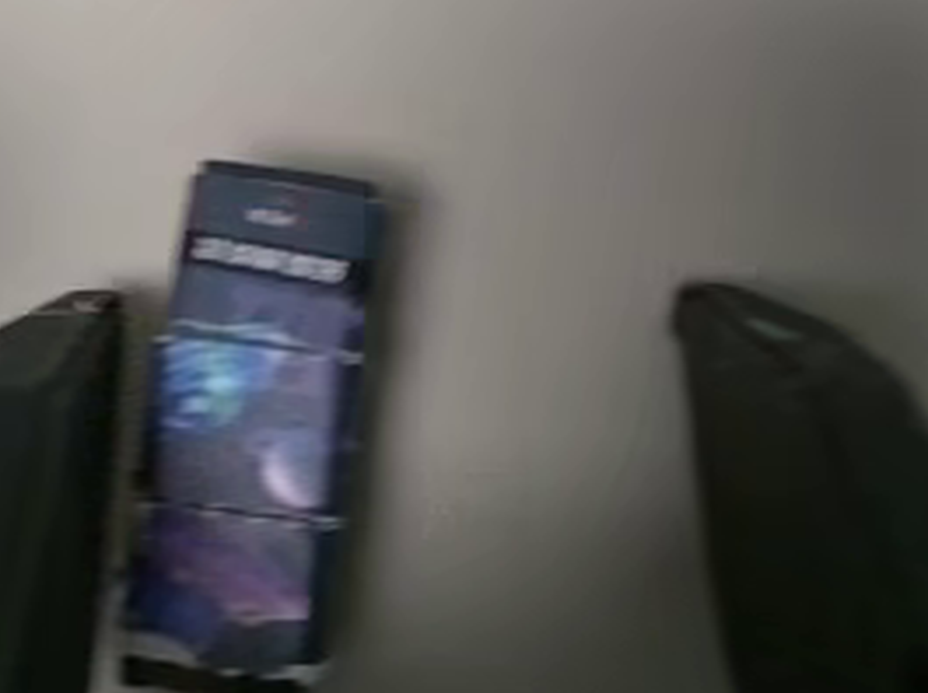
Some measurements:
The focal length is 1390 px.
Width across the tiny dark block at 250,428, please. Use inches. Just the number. 0.7
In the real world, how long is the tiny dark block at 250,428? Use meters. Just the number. 0.042
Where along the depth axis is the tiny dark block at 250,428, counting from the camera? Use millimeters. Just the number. 112
